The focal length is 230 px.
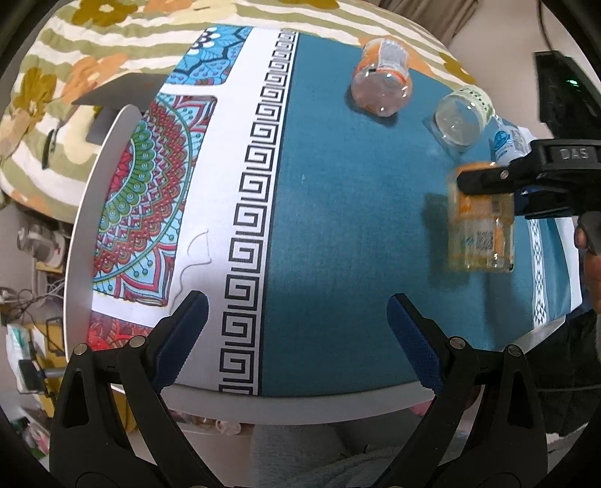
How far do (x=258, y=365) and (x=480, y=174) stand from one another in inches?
7.84

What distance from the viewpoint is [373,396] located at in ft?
0.421

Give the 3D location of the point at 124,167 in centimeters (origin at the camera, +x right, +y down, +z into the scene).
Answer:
(-13.4, -4.8, 13.6)

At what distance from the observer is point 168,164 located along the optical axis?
15.5cm

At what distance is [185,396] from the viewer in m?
0.103

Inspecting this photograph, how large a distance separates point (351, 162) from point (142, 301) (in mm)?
194

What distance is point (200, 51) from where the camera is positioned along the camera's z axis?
19.2 centimetres

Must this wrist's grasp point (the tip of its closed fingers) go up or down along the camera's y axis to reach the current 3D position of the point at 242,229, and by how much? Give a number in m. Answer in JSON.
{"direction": "up", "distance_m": 0.036}

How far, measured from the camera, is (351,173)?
18.4 centimetres

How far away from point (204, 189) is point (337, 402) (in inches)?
6.93

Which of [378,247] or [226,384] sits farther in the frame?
[378,247]

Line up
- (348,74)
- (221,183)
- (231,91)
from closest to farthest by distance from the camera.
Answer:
1. (221,183)
2. (231,91)
3. (348,74)

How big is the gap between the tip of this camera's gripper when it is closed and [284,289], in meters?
0.023

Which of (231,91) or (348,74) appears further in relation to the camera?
(348,74)

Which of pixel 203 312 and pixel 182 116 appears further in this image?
pixel 182 116

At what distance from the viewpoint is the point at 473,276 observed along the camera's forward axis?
184 millimetres

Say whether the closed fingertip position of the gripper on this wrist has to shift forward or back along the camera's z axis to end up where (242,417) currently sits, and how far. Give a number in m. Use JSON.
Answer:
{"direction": "back", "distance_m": 0.037}

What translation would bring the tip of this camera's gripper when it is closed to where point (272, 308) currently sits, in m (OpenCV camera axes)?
(-0.017, 0.016, 0.015)

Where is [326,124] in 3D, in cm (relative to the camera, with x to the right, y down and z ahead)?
(2.5, -9.5, 19.2)

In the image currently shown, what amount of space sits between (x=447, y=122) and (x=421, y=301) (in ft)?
0.649

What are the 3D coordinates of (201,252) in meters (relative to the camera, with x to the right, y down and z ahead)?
(-0.066, 0.015, 0.146)

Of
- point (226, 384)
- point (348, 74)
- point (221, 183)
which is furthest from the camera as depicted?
point (348, 74)

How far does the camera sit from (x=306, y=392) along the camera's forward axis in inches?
5.17

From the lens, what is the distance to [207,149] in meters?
0.165

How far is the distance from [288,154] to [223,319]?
0.131 metres

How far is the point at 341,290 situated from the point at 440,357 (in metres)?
0.099

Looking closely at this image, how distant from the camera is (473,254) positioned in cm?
13.2
